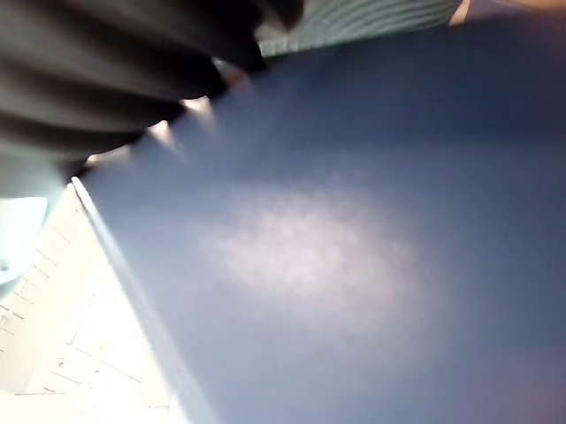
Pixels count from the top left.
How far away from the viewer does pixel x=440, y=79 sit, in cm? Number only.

4.7

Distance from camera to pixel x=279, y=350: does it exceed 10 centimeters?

No

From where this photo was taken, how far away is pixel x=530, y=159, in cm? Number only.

3.8

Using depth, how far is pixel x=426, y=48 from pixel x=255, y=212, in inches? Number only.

1.7

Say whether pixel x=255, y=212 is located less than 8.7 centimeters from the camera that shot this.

Yes

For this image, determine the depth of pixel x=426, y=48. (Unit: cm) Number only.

5.1

